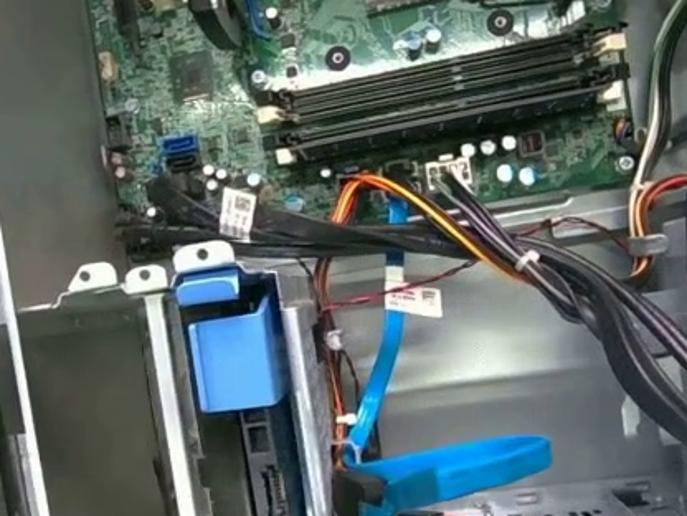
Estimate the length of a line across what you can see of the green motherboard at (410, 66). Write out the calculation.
Actual span ≈ 24.1 cm
Edge pixels: (99, 66), (625, 66)
Span in the image = 625 - 99 = 526 px
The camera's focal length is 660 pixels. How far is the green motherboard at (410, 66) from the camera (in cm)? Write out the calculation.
Depth = focal length × actual span / span in the image = 660 × 24.1 / 526 = 30.2 cm
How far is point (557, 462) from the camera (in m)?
0.321
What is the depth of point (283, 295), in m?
0.197
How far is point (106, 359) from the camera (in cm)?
30.0
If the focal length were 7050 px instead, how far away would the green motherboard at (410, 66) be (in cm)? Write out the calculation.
Depth = focal length × actual span / span in the image = 7050 × 24.1 / 526 = 323.0 cm
